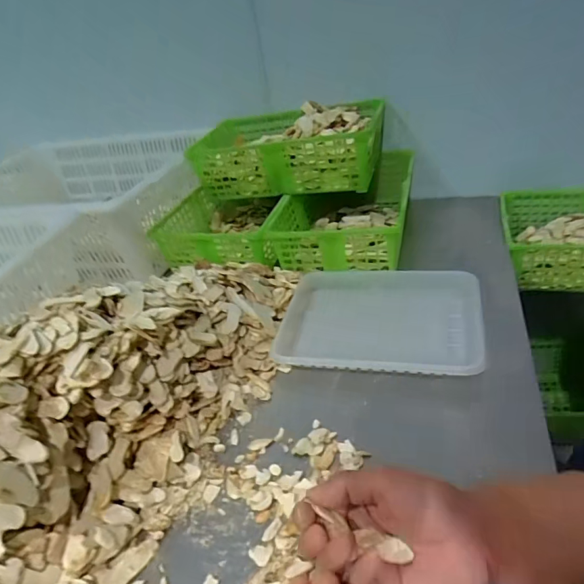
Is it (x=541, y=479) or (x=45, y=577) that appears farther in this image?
(x=45, y=577)

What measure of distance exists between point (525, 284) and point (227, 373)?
0.556 metres

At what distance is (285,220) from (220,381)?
14.97 inches

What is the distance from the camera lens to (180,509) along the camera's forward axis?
450 mm

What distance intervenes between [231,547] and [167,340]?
0.767 ft

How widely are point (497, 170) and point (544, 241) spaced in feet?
1.178

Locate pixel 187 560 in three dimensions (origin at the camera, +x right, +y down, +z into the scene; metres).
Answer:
(-0.096, 0.247, 0.407)

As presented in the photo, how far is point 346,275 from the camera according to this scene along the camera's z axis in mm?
706

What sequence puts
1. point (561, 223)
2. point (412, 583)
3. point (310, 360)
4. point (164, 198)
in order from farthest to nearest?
point (164, 198)
point (561, 223)
point (310, 360)
point (412, 583)

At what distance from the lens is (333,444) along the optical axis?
47.5 centimetres

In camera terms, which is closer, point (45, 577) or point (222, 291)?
point (45, 577)

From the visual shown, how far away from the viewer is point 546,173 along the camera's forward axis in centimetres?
113.8

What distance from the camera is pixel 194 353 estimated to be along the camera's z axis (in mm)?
545

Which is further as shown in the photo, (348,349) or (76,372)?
(348,349)

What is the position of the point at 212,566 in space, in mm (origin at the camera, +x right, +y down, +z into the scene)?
(-71, 248, 399)

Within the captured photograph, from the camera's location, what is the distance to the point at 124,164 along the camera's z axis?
1.118 meters

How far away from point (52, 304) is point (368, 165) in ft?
1.878

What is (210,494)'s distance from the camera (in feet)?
1.502

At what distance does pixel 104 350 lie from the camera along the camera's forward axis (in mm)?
465

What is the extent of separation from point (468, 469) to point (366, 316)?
0.250m

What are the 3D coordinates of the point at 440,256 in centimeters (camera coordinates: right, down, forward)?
(29.8, -7.1, 89.0)

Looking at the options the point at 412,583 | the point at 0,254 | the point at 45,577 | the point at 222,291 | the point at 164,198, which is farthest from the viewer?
the point at 164,198

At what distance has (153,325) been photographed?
1.620 feet
